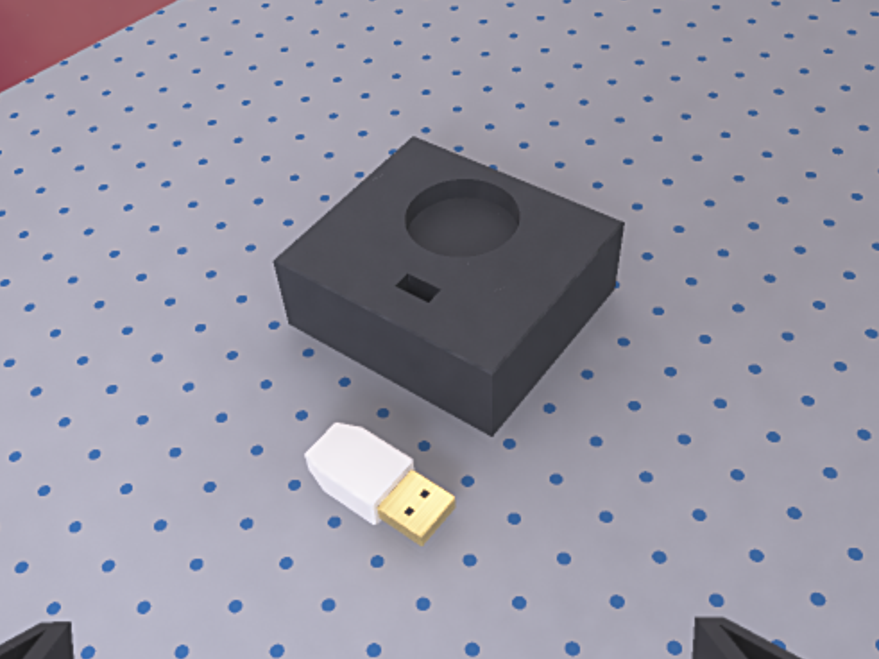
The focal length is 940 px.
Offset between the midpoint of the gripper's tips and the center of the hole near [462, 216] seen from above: 12.6 cm
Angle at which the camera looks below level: 48°
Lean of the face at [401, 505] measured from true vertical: 90°
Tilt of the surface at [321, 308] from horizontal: 90°
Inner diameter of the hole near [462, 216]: 2.8 cm
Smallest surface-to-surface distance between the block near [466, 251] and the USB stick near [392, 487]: 1.9 cm
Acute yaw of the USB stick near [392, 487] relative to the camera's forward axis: 50°
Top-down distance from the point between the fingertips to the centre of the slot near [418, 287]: 10.2 cm
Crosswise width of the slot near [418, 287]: 0.5 cm
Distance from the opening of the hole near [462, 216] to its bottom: 0.6 cm
